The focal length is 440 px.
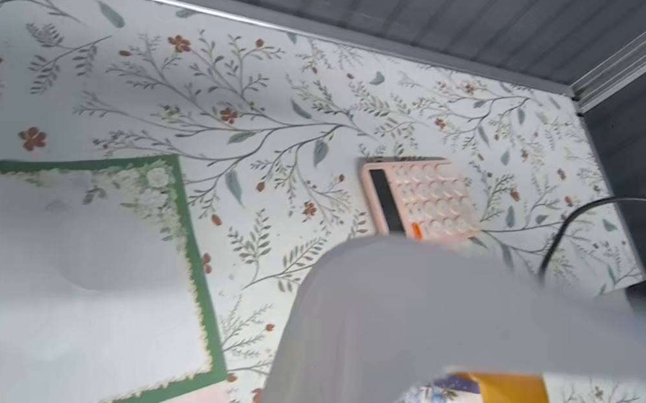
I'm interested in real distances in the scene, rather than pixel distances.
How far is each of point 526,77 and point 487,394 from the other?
48.0 cm

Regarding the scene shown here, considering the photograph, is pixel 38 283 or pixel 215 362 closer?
pixel 38 283

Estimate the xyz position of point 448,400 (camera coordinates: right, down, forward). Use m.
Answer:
(0.108, 0.159, 0.366)

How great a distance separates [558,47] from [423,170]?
1.213 feet

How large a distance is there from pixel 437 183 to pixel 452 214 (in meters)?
0.035

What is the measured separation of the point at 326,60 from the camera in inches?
18.77

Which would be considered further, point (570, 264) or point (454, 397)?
point (570, 264)

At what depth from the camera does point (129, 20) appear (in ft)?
1.274

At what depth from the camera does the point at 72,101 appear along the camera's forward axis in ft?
1.115

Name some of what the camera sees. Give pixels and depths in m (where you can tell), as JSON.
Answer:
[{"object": "pink calculator", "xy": [421, 196], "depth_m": 0.442}, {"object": "curling white sheet", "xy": [395, 320]}]

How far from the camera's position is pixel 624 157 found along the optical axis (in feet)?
2.288

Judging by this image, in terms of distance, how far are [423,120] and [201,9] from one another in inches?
10.32

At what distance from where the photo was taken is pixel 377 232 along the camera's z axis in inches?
16.43

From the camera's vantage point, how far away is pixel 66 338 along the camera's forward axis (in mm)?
275

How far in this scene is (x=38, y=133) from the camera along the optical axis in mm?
321

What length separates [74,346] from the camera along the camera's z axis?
0.275 m

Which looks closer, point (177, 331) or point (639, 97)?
point (177, 331)

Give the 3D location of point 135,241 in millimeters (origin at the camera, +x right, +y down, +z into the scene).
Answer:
(-133, 28, 320)
